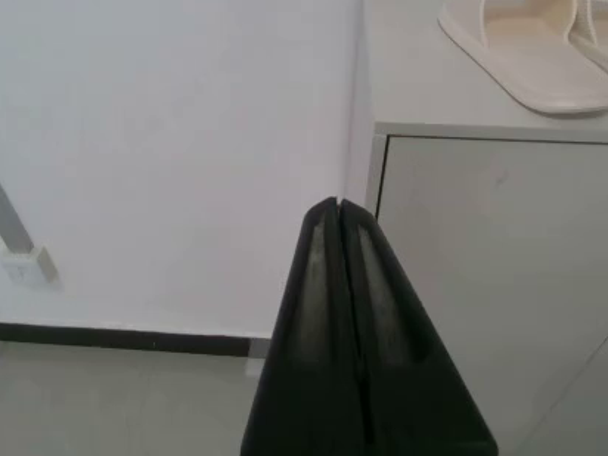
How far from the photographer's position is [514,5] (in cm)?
31.7

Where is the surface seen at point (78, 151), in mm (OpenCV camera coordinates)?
(-280, -95, 598)

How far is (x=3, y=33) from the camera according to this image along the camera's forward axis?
0.498 metres

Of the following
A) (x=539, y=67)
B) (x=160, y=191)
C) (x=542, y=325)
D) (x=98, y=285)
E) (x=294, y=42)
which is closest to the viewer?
(x=539, y=67)

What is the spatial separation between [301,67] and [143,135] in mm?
208

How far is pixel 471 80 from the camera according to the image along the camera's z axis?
0.297m

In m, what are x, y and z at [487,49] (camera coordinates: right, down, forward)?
(0.112, -0.109, 0.298)

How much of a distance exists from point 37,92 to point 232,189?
0.247m

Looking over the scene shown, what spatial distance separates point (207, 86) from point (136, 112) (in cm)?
9.3

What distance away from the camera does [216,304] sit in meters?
0.801

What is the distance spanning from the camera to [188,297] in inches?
31.15

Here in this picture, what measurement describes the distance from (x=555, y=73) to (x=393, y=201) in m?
0.116

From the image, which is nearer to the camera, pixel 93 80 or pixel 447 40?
pixel 447 40

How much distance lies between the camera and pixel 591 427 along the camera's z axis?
533mm

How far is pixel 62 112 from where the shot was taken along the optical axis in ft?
1.838

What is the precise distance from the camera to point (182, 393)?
0.839 metres

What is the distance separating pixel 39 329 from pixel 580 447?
871 mm

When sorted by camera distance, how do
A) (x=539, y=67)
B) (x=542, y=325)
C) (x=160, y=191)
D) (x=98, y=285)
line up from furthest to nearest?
(x=98, y=285), (x=160, y=191), (x=542, y=325), (x=539, y=67)

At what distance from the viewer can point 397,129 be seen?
0.881ft

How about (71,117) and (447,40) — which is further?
(71,117)

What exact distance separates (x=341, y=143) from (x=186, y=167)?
0.643 feet

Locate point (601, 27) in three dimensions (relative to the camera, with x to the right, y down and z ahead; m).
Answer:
(0.194, -0.131, 0.318)
